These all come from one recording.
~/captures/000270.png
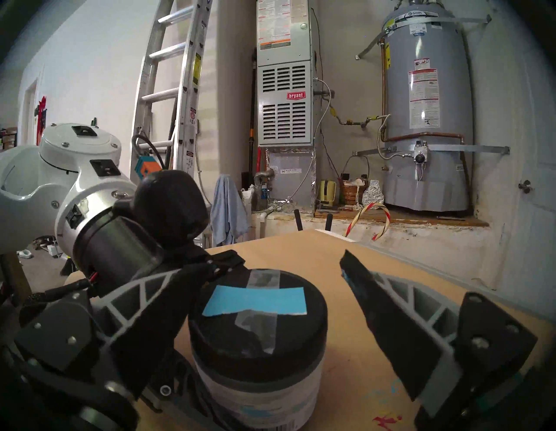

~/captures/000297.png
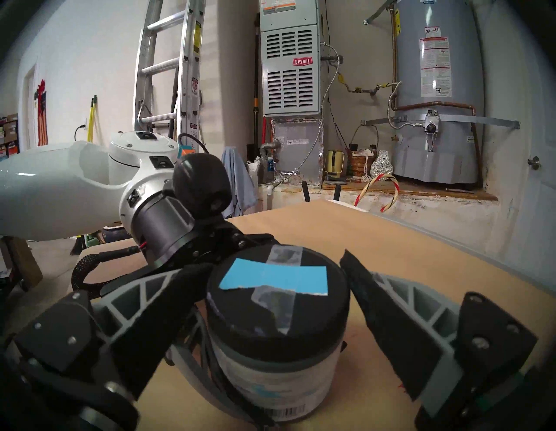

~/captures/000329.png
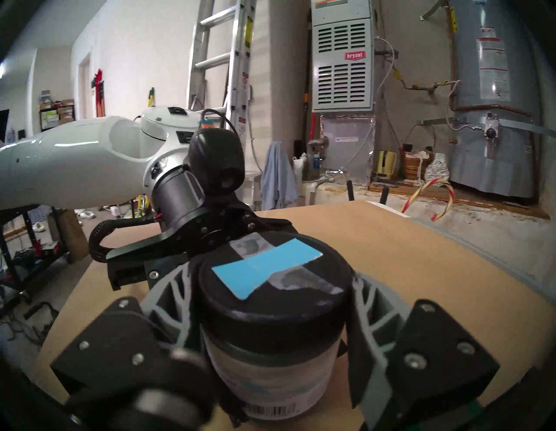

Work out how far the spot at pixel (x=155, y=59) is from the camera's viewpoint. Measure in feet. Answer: 6
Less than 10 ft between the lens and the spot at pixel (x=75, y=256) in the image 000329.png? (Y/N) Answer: Y
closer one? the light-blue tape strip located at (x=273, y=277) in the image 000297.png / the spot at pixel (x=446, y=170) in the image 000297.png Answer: light-blue tape strip located at (x=273, y=277) in the image 000297.png
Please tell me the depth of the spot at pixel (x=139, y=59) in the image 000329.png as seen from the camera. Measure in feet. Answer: 7
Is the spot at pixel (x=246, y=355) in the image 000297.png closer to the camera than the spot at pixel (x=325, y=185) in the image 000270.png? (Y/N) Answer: Y
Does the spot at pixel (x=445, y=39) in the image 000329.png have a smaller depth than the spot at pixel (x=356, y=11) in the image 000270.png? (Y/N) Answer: Y
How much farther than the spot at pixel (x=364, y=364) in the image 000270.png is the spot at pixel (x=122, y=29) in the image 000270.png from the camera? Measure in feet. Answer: 5
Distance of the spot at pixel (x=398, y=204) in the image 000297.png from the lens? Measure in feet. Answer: 4
